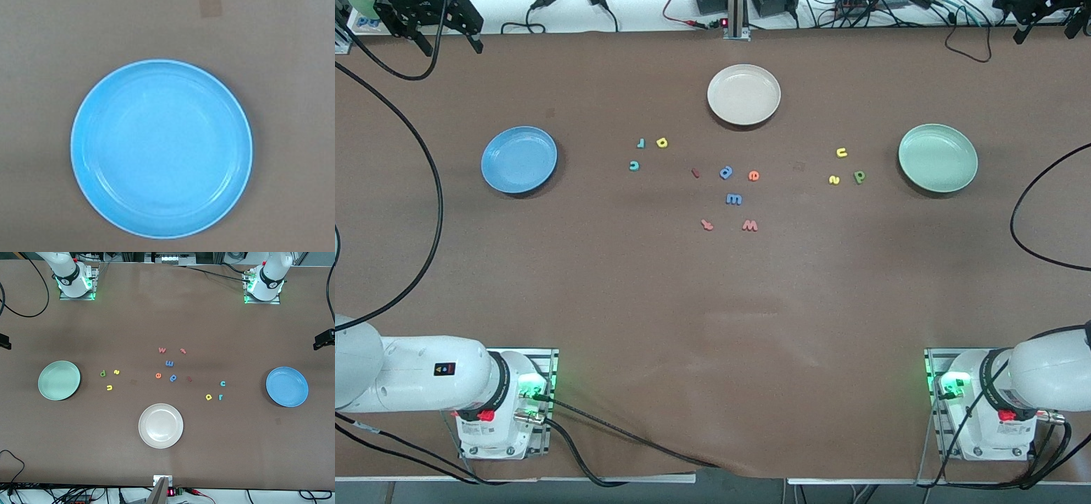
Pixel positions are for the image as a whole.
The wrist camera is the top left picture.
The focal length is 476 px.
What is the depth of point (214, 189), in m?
0.547
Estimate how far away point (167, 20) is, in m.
0.515
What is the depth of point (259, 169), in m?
0.551
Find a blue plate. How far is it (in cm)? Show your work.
Location: (161, 149)
Edge pixels: (70, 149), (253, 149)
Span in the image = 253 - 70 = 183 px
Actual span ≈ 19.9 cm
Depth = focal length · actual span / span in the image = 476 · 19.9 / 183 = 51.8 cm
